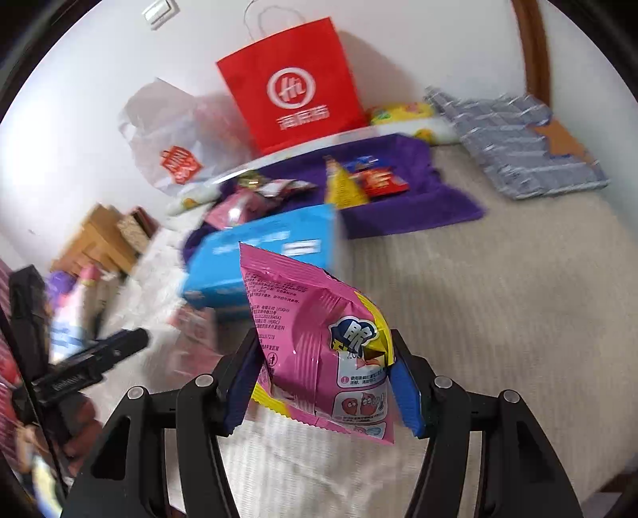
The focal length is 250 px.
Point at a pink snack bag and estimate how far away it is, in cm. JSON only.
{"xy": [319, 351], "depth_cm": 9.8}
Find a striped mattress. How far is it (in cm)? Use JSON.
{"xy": [497, 302], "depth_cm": 16.5}
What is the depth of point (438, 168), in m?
0.32
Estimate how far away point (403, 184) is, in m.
0.28
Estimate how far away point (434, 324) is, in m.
0.17
